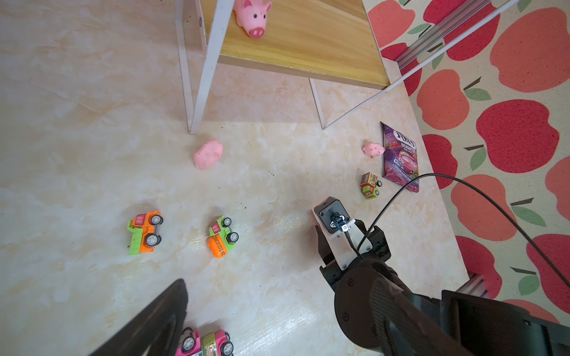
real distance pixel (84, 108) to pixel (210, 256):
0.25 m
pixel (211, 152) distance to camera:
0.30 m
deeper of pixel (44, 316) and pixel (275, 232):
Pixel (275, 232)
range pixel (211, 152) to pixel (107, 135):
0.13 m
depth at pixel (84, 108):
0.26 m
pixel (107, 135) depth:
0.27 m
